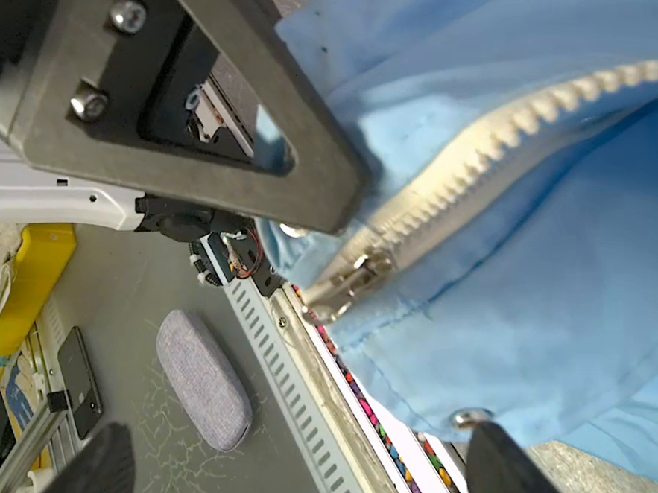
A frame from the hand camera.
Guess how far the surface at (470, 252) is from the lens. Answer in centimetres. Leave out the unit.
12.9

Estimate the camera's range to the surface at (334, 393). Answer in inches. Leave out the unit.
19.1

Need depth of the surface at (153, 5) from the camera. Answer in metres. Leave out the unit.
0.099

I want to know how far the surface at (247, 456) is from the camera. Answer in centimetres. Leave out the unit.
54.6

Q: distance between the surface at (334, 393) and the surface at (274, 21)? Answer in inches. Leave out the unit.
16.2

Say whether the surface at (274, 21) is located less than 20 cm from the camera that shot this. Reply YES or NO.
YES

